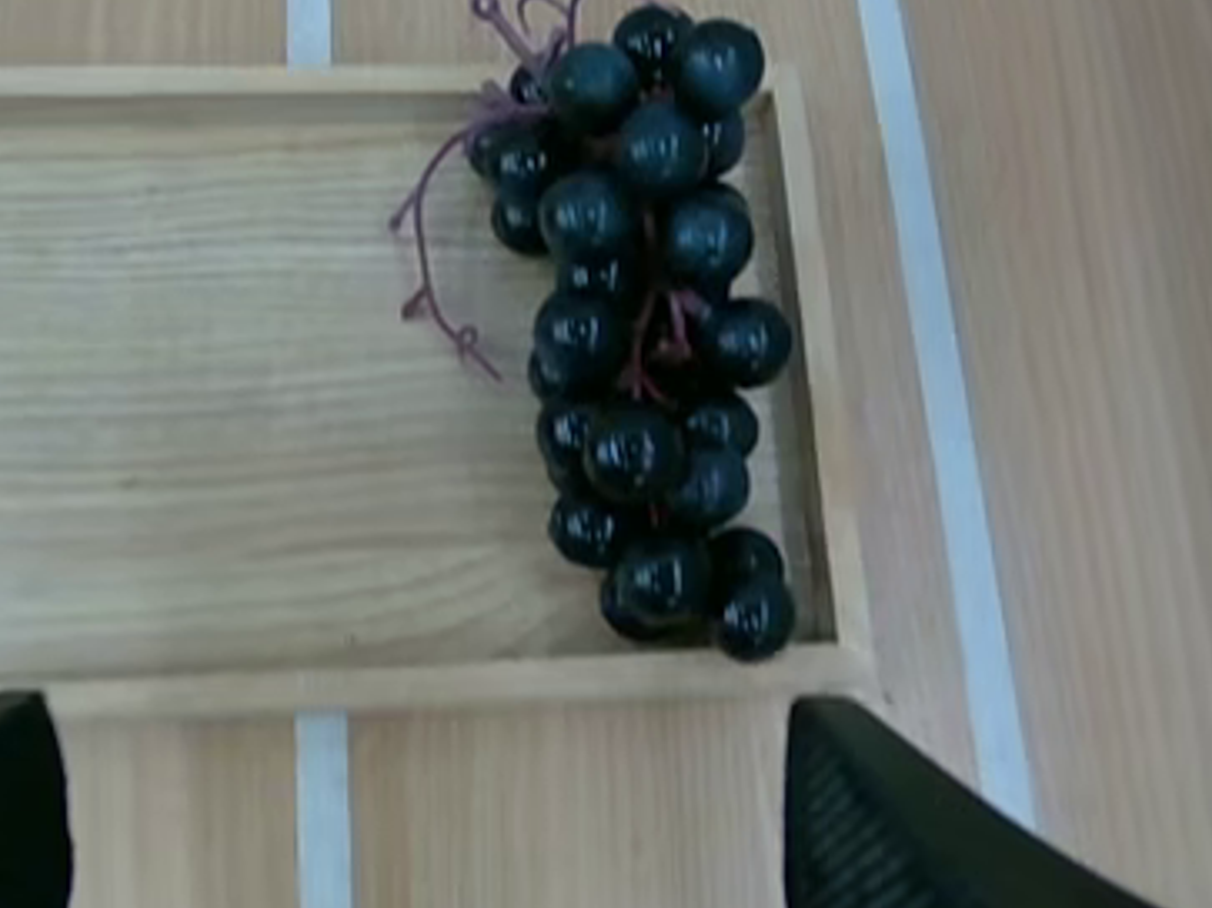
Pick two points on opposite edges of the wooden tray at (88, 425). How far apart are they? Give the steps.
Real span ≈ 15.9 cm
Edge pixels: (257, 70), (281, 710)
Apparent span = sqrt((281 - 257)^2 + (710 - 70)^2) = 640 px
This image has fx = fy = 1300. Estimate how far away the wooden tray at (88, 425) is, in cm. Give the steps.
Distance = focal length * real span / apparent span = 1300 * 15.9 / 640 = 32.3 cm
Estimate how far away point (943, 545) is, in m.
0.333
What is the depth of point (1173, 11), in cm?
38.5
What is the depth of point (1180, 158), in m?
0.371
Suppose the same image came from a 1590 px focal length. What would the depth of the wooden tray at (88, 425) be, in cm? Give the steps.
Distance = focal length * real span / apparent span = 1590 * 15.9 / 640 = 39.5 cm
